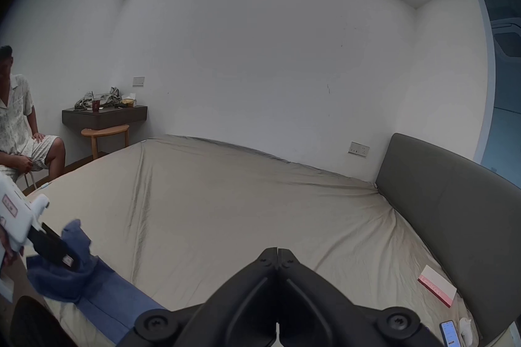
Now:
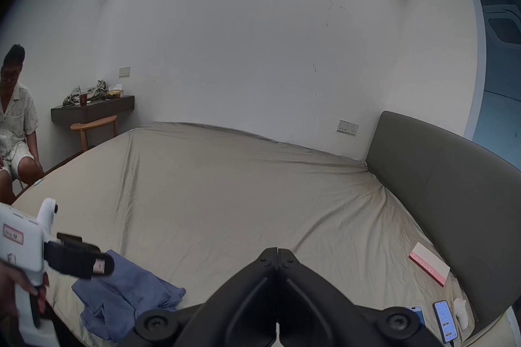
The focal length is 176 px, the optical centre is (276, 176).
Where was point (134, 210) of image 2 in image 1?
[148, 228]
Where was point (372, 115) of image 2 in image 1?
[383, 137]
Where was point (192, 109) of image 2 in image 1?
[205, 124]
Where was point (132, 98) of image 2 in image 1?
[145, 108]
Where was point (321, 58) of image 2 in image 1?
[334, 79]
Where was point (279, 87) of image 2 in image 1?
[292, 108]
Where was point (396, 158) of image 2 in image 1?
[406, 181]
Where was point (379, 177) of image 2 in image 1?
[389, 199]
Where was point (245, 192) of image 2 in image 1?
[260, 215]
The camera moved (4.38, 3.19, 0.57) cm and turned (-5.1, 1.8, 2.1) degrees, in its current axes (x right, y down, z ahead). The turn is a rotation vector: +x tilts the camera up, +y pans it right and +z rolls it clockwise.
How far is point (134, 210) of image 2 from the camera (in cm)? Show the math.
Same point in image 1: (148, 228)
Lens distortion: too large to triangulate
Depth by eye ≈ 45.1 cm
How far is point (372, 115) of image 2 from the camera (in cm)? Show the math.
Same point in image 1: (383, 137)
Lens distortion: too large to triangulate
Depth by eye ≈ 130.8 cm
